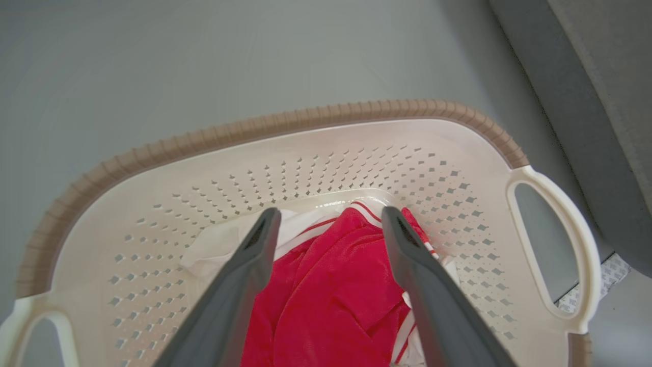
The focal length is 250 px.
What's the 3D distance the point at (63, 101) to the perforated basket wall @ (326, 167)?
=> 0.310 metres
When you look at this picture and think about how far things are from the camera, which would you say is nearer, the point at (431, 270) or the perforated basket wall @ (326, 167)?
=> the point at (431, 270)
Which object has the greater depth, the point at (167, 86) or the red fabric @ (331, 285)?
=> the point at (167, 86)
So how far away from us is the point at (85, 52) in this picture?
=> 0.281 metres
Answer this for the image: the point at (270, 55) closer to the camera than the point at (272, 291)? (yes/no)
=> no
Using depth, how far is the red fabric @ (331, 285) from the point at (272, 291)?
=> 0.056 metres
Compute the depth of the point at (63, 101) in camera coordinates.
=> 0.266 metres
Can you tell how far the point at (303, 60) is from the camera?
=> 0.334 metres
